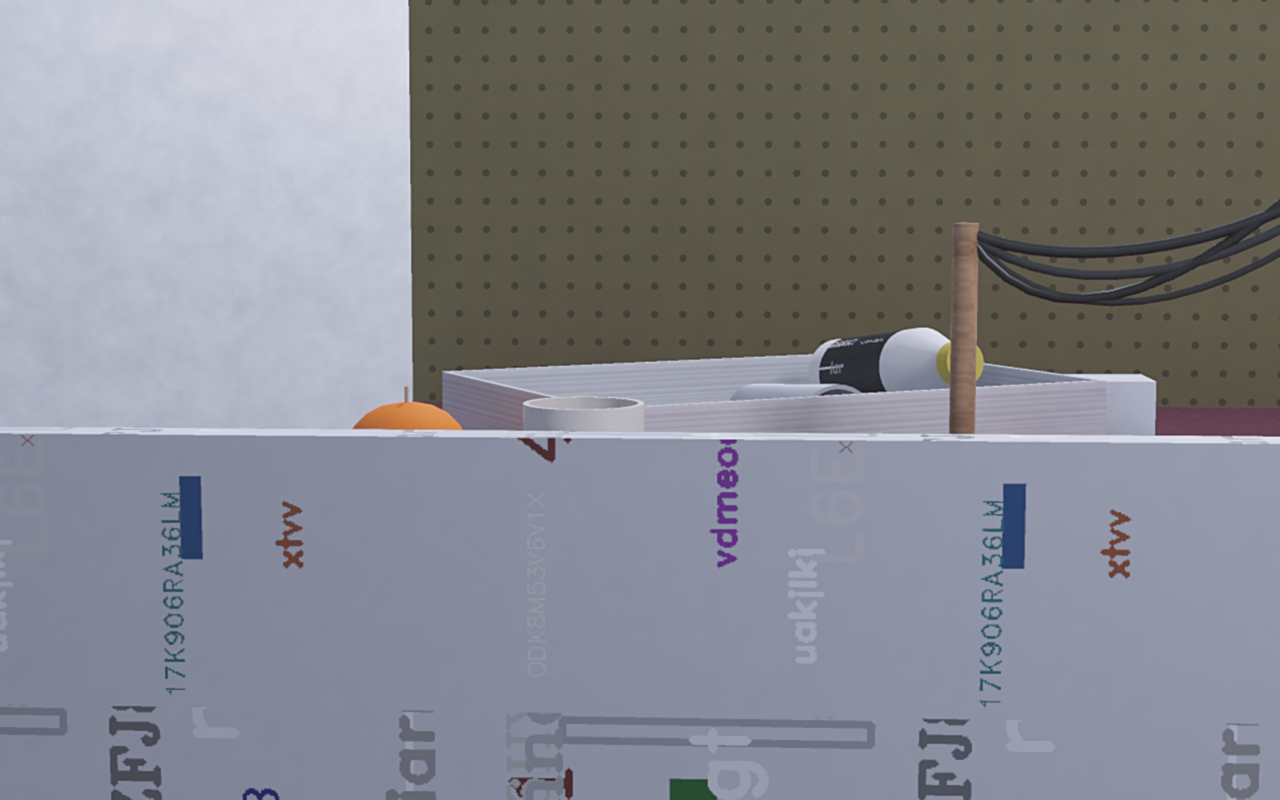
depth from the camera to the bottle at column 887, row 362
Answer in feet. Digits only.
4.8

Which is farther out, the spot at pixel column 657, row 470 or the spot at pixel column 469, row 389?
spot at pixel column 469, row 389

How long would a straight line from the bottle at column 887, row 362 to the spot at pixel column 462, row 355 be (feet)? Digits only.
2.0

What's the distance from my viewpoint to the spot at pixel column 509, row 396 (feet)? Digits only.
4.6

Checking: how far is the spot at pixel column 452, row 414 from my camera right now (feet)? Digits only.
4.9

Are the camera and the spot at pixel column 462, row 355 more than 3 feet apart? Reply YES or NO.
YES.

